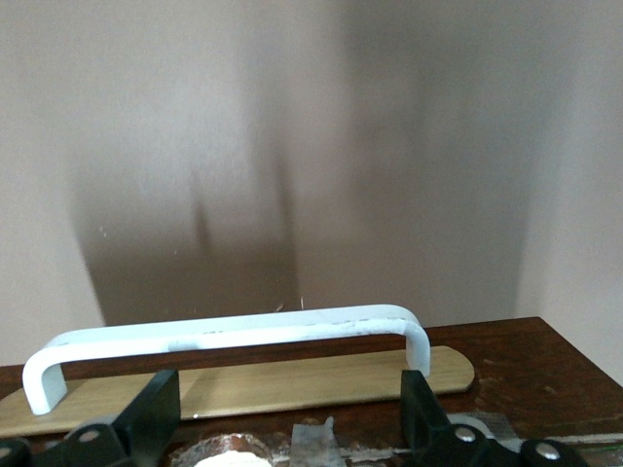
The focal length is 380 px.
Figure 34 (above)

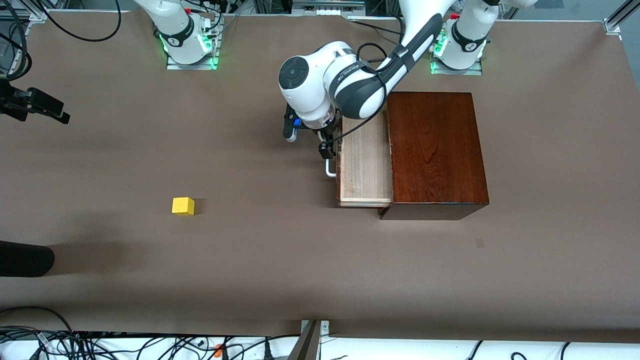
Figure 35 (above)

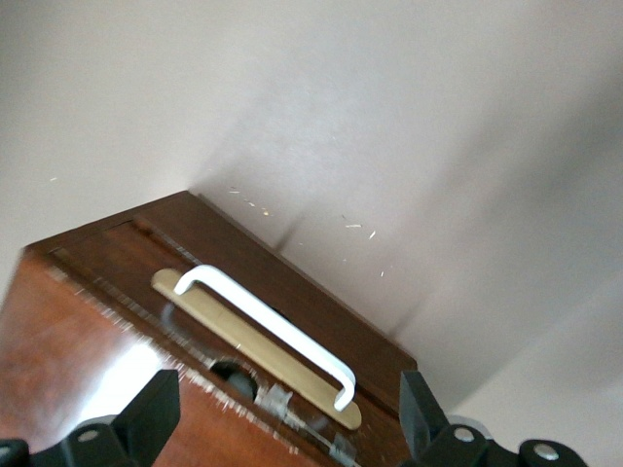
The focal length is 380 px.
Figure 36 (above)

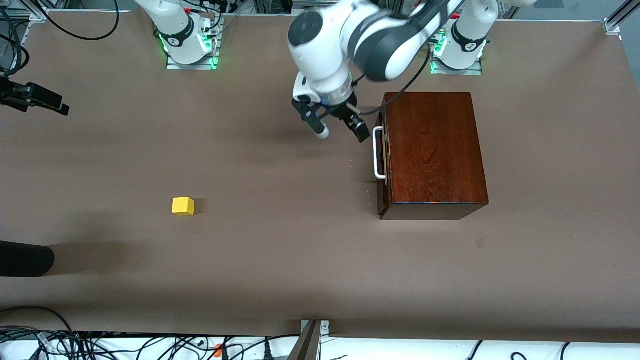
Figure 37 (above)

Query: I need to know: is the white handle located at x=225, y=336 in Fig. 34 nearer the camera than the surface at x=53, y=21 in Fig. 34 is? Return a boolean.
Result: True
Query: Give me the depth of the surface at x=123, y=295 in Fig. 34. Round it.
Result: About 31 centimetres.
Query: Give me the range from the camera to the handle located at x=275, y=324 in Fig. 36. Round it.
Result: About 29 centimetres.
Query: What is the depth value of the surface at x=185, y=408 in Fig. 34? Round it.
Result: About 17 centimetres.
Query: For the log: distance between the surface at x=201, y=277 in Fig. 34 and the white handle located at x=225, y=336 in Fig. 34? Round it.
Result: About 16 centimetres.
